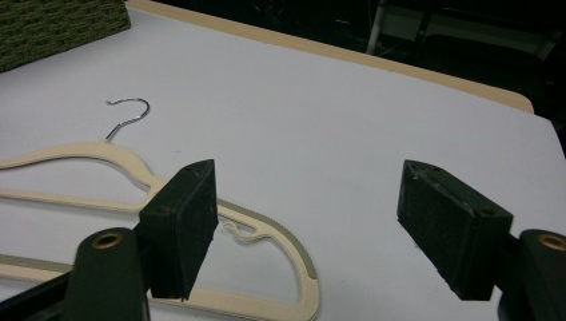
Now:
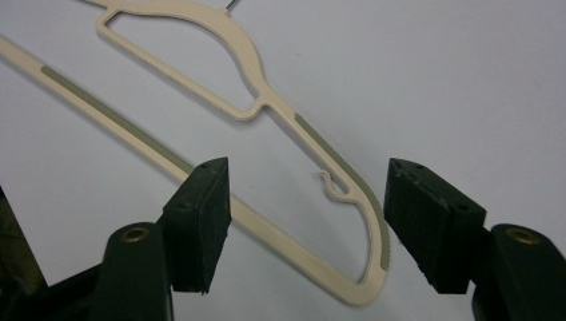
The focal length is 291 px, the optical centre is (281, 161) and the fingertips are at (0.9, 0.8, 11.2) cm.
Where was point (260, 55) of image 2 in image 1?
[145, 160]
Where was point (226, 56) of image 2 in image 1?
[112, 171]
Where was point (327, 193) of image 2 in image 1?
[238, 239]
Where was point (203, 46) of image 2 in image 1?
[88, 169]
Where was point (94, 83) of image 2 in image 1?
out of view
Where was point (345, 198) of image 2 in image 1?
[255, 235]
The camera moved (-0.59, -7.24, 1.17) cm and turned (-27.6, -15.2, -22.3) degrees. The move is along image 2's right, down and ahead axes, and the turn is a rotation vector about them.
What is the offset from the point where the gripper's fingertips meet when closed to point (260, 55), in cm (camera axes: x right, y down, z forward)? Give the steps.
In image 1: (145, 160)
Lens distortion: small
Without the rotation = (145, 160) rotated by (27.6, 15.2, 22.3) degrees = (256, -27)
Disparity in y = -27 - 55 = -82 px
Pixels from centre = -27 - 161 = -188 px
Depth = (focal length * move down - pixels from centre * move ahead) / disparity = (291 * (-7.24) - (-188) * 1.17) / (-82) = (-2106.84 - (-219.96)) / (-82) = -1886.88 / (-82) = 23.0 cm
Right of the camera = (x - centre x) * depth / focal length = (260 - 281) * 23.0 / 291 = -1.7 cm
Down from the camera = (y - centre y) * depth / focal length = (55 - 161) * 23.0 / 291 = -8.4 cm
From the fingertips = (right, down, depth) - fingertips = (-1.7, -8.4, 23.0) - (0.9, 0.8, 11.2) = (-2.6, -9.2, 11.8) cm
Is that point where the fingertips would close? no
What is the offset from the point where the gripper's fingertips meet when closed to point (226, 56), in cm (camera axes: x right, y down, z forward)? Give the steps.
In image 1: (112, 171)
Lens distortion: small
Without the rotation = (112, 171) rotated by (27.6, 15.2, 22.3) degrees = (223, -25)
Disparity in y = -25 - 56 = -81 px
Pixels from centre = -25 - 161 = -186 px
Depth = (focal length * move down - pixels from centre * move ahead) / disparity = (291 * (-7.24) - (-186) * 1.17) / (-81) = (-2106.84 - (-217.62)) / (-81) = -1889.22 / (-81) = 23.3 cm
Right of the camera = (x - centre x) * depth / focal length = (226 - 281) * 23.3 / 291 = -4.4 cm
Down from the camera = (y - centre y) * depth / focal length = (56 - 161) * 23.3 / 291 = -8.4 cm
From the fingertips = (right, down, depth) - fingertips = (-4.4, -8.4, 23.3) - (0.9, 0.8, 11.2) = (-5.3, -9.2, 12.1) cm
Is that point where the fingertips would close? no
